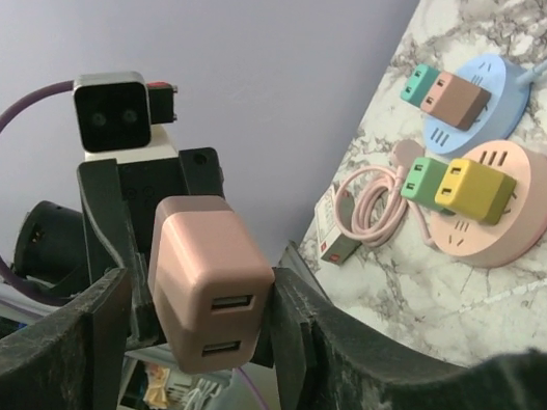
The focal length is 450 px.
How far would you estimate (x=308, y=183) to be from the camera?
0.83m

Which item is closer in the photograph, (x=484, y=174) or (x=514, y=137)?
(x=484, y=174)

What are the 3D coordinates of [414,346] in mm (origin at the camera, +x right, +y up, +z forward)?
(137, -139, 453)

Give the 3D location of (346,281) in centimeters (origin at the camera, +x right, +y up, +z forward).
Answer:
(9.7, -10.5, 62.3)

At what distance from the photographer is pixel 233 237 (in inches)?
5.30

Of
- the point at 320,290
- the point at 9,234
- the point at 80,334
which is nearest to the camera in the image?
the point at 80,334

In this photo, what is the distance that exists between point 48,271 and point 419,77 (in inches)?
15.84

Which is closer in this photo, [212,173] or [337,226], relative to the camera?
[212,173]

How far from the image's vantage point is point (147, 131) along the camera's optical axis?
0.27 m

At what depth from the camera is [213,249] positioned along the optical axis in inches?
5.00

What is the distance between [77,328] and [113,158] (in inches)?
6.46

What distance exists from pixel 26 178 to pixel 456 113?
0.66 m

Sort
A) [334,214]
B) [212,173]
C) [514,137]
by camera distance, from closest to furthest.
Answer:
[212,173], [514,137], [334,214]

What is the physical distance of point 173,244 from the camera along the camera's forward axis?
131 millimetres

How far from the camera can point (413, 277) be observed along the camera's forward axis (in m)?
0.50

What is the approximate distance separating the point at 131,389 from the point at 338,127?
230.9 centimetres

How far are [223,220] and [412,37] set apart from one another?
26.23 inches

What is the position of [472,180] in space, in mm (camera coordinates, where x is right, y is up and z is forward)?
(153, 19, 367)

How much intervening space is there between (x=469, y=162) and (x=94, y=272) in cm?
29.0

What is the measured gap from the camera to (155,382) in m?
2.42

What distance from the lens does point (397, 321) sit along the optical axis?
49.1 cm

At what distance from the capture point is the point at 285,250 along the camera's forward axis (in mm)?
862

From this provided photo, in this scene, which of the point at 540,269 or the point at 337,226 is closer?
the point at 540,269
